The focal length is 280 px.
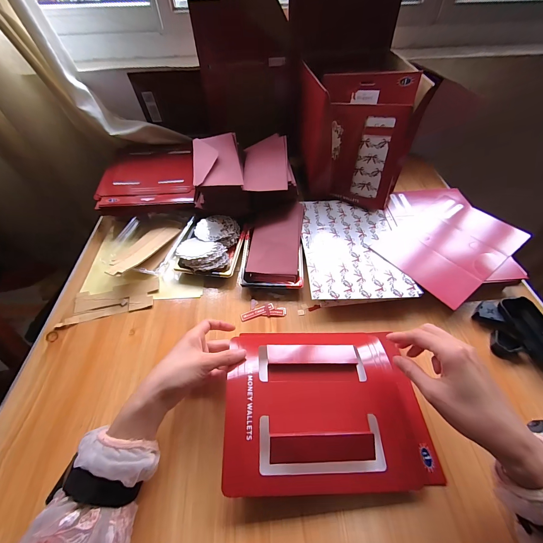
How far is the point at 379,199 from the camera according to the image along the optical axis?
56.3 centimetres

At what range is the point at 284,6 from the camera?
1.843 feet

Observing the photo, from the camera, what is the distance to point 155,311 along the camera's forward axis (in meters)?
0.48

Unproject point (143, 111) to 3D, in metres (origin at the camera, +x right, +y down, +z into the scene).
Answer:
(-0.327, -0.410, 0.706)

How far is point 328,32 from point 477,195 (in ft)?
3.80

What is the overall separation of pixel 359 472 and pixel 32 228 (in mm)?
1165

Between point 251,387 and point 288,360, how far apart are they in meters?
0.06

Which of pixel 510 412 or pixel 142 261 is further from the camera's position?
pixel 142 261

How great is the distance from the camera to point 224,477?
300mm

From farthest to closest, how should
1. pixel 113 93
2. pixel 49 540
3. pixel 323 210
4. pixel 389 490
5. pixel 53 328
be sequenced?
pixel 113 93
pixel 323 210
pixel 53 328
pixel 389 490
pixel 49 540

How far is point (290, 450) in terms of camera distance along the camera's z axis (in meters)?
0.31

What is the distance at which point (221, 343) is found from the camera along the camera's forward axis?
0.40m

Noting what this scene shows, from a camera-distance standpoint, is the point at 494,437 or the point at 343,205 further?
the point at 343,205

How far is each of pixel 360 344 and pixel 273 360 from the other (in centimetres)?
14.2

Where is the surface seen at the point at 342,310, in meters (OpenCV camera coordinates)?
(0.122, 0.067, 0.472)

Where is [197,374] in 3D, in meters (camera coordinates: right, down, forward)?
(-0.089, 0.124, 0.332)

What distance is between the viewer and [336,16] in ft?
1.87

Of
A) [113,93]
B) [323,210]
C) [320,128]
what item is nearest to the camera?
[320,128]

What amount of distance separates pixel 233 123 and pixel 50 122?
1.515 ft

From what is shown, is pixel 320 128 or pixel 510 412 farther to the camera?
pixel 320 128

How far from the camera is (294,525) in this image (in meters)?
0.30

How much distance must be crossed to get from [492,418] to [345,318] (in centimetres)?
22.9

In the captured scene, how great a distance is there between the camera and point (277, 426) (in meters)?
0.33
